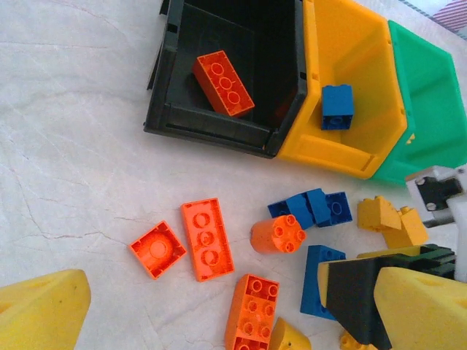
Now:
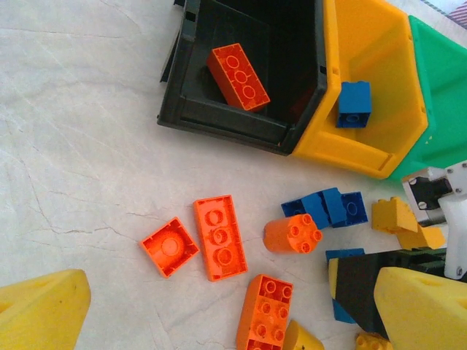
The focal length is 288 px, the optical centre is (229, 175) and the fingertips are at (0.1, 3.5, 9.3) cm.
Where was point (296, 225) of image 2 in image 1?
[280, 226]
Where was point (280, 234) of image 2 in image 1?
[266, 234]
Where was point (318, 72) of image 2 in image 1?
[298, 78]
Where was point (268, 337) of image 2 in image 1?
[255, 334]
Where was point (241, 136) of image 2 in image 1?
[227, 141]
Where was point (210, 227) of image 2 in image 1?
[197, 229]
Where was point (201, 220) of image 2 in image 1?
[189, 223]
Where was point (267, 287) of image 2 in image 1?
[253, 286]
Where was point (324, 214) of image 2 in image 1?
[308, 214]
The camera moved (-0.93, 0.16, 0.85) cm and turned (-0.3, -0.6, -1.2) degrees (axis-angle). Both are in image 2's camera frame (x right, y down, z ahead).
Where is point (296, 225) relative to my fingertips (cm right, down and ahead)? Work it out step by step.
Match in image 1: (280, 226)
Lens distortion: small
Corrected for the turn = (280, 226) rotated by (0.3, 0.6, 1.2) degrees = (282, 226)
Shift in x = 282 - 296 = -14 px
Pixels from centre = 282 - 229 = 53 px
Depth = (focal length * move right - pixels from centre * move ahead) / shift = (288 * (-0.93) - 53 * 0.85) / (-14) = (-267.84 - 45.05) / (-14) = -312.89 / (-14) = 22.3 cm
Right of the camera = (x - centre x) * depth / focal length = (296 - 229) * 22.3 / 288 = 5.2 cm
Down from the camera = (y - centre y) * depth / focal length = (225 - 175) * 22.3 / 288 = 3.9 cm
From the fingertips = (right, down, depth) - fingertips = (5.2, 3.9, 22.3) - (0.1, 3.5, 9.3) = (5.1, 0.4, 13.0) cm
Would the fingertips close on that exact spot? no
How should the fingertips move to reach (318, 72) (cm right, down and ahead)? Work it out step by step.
Match in image 1: (298, 78)
Lens distortion: small
Corrected for the turn = (298, 78) rotated by (0.3, 0.6, 1.2) degrees = (303, 78)
Shift in x = 303 - 318 = -15 px
Pixels from centre = 303 - 229 = 74 px
Depth = (focal length * move right - pixels from centre * move ahead) / shift = (288 * (-0.93) - 74 * 0.85) / (-15) = (-267.84 - 62.9) / (-15) = -330.74 / (-15) = 22.0 cm
Right of the camera = (x - centre x) * depth / focal length = (318 - 229) * 22.0 / 288 = 6.8 cm
Down from the camera = (y - centre y) * depth / focal length = (72 - 175) * 22.0 / 288 = -7.9 cm
From the fingertips = (right, down, depth) - fingertips = (6.8, -7.9, 22.0) - (0.1, 3.5, 9.3) = (6.7, -11.4, 12.7) cm
Would the fingertips close on that exact spot? no
